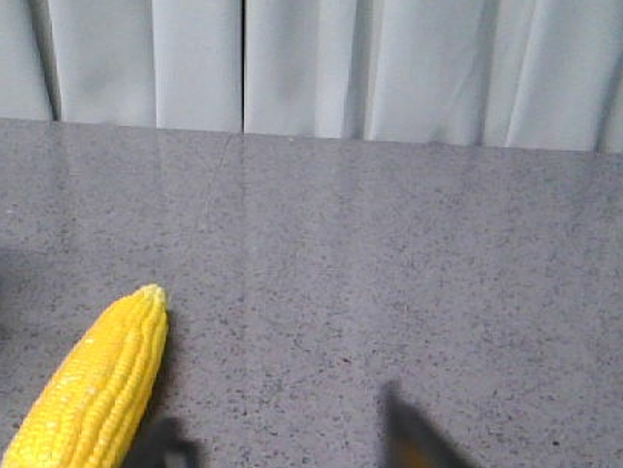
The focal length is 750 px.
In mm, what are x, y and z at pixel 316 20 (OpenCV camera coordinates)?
(5, -198, 712)

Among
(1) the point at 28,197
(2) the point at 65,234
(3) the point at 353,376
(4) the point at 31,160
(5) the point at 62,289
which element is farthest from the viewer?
(4) the point at 31,160

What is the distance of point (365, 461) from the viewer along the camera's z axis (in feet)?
1.292

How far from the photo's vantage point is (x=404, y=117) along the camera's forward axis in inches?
29.72

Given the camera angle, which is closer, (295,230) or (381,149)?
(295,230)

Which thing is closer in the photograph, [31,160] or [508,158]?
[31,160]

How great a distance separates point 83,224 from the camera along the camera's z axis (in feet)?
1.954

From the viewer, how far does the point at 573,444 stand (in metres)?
0.415

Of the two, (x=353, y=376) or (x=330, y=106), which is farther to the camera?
(x=330, y=106)

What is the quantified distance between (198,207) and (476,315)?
0.247 metres

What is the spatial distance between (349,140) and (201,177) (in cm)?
17.0

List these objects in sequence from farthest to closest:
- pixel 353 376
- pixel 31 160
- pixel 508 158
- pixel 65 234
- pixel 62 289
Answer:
pixel 508 158 → pixel 31 160 → pixel 65 234 → pixel 62 289 → pixel 353 376

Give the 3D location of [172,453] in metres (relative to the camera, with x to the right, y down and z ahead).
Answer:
(-0.018, 0.029, 0.098)

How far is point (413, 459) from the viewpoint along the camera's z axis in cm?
9.5

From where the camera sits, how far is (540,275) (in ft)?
1.856

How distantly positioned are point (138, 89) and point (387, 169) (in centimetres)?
26.4

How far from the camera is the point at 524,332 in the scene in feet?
1.645

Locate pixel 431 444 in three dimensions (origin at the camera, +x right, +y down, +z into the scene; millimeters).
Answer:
(16, 27, 99)

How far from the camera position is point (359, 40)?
2.364 ft

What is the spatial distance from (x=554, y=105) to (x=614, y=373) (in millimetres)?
349

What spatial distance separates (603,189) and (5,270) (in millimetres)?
512

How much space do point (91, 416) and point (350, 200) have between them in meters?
0.356

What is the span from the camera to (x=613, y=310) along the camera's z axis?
0.531m
